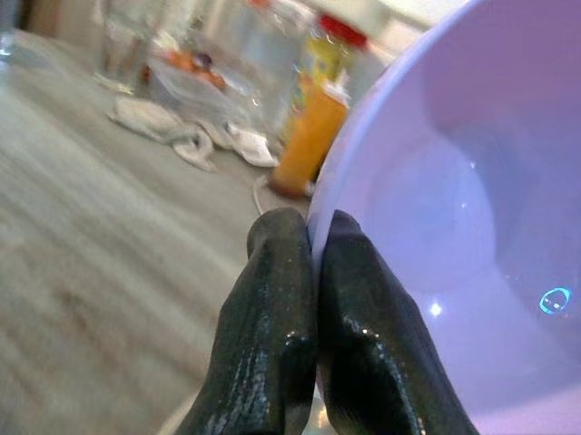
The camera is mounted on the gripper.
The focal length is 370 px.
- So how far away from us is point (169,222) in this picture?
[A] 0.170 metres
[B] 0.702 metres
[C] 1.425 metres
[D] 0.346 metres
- [D]
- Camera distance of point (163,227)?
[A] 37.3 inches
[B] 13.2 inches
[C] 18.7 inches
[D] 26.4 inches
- [B]
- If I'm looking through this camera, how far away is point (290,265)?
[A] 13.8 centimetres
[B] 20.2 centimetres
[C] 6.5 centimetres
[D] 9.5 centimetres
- [C]
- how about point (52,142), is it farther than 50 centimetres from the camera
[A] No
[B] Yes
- [A]
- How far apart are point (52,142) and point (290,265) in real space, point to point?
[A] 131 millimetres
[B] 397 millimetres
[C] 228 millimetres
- [B]
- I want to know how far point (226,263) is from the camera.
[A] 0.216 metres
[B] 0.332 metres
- [B]
